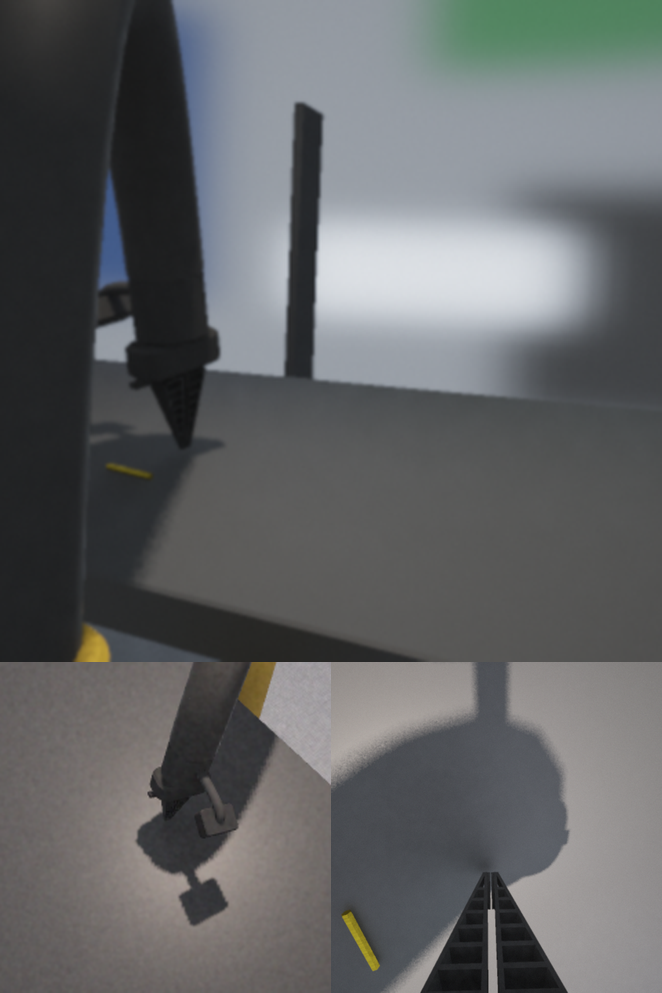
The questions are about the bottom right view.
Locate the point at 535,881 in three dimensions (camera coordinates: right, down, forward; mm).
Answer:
(31, 43, 162)

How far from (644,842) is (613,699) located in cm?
11.9

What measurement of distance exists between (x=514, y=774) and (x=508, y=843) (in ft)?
0.15

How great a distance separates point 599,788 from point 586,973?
211 mm

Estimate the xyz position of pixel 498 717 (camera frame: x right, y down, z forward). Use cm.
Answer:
(0.1, -6.0, 11.2)

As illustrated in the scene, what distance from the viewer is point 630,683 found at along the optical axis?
126mm

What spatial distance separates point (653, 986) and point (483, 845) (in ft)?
1.14

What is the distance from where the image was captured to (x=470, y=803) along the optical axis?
0.408ft

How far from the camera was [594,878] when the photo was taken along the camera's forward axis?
0.18 meters

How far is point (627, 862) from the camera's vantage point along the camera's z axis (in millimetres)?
183

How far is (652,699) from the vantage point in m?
0.13

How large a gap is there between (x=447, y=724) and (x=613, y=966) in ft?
0.99

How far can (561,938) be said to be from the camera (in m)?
0.20

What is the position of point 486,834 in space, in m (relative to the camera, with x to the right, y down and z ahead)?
(-0.007, 0.005, 0.135)

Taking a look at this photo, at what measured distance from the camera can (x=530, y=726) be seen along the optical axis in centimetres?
11.8

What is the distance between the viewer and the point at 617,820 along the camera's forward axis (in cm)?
16.2

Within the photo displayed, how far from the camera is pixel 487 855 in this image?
141 millimetres
